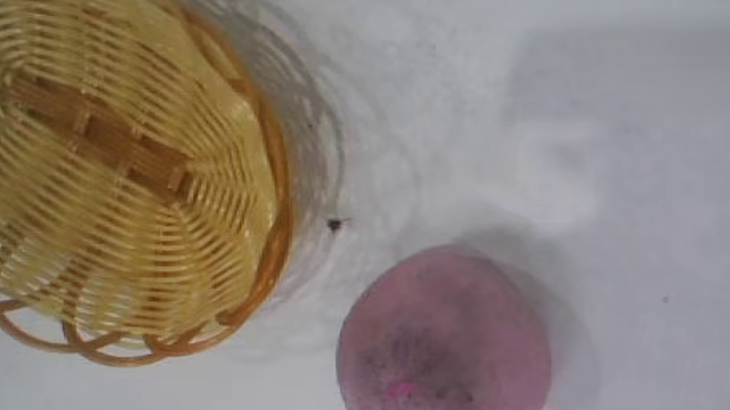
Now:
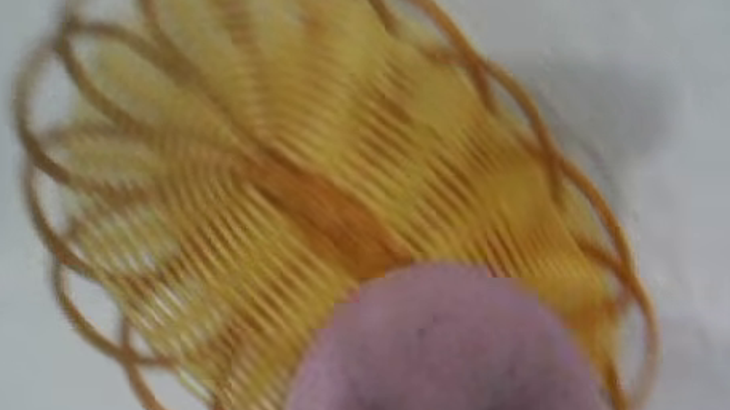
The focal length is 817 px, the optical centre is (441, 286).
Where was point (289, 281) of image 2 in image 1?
[55, 180]
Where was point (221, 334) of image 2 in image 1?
[1, 231]
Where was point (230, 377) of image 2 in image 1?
[9, 263]
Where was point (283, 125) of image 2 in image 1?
[23, 50]
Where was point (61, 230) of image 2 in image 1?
out of view
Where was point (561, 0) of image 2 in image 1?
out of view
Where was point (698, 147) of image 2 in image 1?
out of view
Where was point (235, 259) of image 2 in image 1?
[10, 170]
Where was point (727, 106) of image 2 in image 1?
out of view
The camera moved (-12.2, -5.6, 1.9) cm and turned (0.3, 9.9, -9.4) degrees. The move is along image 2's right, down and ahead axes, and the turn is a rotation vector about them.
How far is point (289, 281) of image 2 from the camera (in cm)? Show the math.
Match in image 1: (55, 180)
Lens distortion: small
Corrected for the turn = (55, 180) rotated by (-0.3, -9.9, 9.4) degrees = (-108, 93)
Parallax in x = -108 - 289 = -397 px
Pixels from centre = -108 - 441 = -549 px
Depth = (focal length × move right - pixels from centre × move ahead) / parallax = (817 × (-12.2) - (-549) × 1.9) / (-397) = (-9967.4 - (-1043.1)) / (-397) = -8924.3 / (-397) = 22.5 cm
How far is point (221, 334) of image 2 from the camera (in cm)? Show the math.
Match in image 1: (1, 231)
Lens distortion: small
Corrected for the turn = (1, 231) rotated by (-0.3, -9.9, 9.4) degrees = (-184, 137)
Parallax in x = -184 - 221 = -405 px
Pixels from centre = -184 - 441 = -625 px
Depth = (focal length × move right - pixels from centre × move ahead) / parallax = (817 × (-12.2) - (-625) × 1.9) / (-405) = (-9967.4 - (-1187.5)) / (-405) = -8779.9 / (-405) = 21.7 cm
